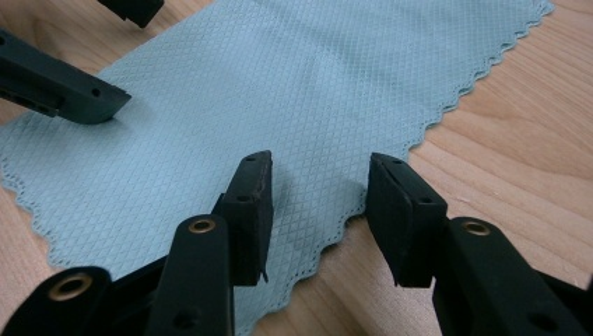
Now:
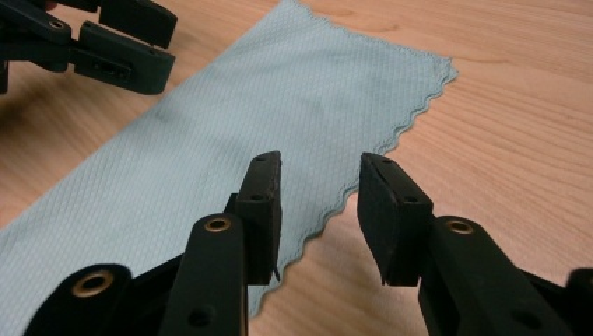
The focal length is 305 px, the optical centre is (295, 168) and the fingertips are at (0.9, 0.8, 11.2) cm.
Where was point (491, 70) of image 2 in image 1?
[586, 20]
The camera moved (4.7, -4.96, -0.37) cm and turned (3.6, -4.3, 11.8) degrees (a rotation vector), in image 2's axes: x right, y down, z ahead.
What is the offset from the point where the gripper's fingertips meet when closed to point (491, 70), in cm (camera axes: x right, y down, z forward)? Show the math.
Match in image 1: (586, 20)
Lens distortion: small
Corrected for the turn = (586, 20) rotated by (-3.6, 4.3, -11.8) degrees = (584, -27)
Shift in y = -27 - 70 = -97 px
Pixels from centre = -27 - 168 = -195 px
Depth = (focal length × move down - pixels from centre × move ahead) / shift = (305 × (-4.96) - (-195) × (-0.37)) / (-97) = (-1512.8 - 72.15) / (-97) = -1584.95 / (-97) = 16.3 cm
Right of the camera = (x - centre x) × depth / focal length = (491 - 295) × 16.3 / 305 = 10.5 cm
Down from the camera = (y - centre y) × depth / focal length = (70 - 168) × 16.3 / 305 = -5.2 cm
From the fingertips = (right, down, depth) - fingertips = (10.5, -5.2, 16.3) - (0.9, 0.8, 11.2) = (9.6, -6.0, 5.1) cm
Would closing now pinch that exact spot? no
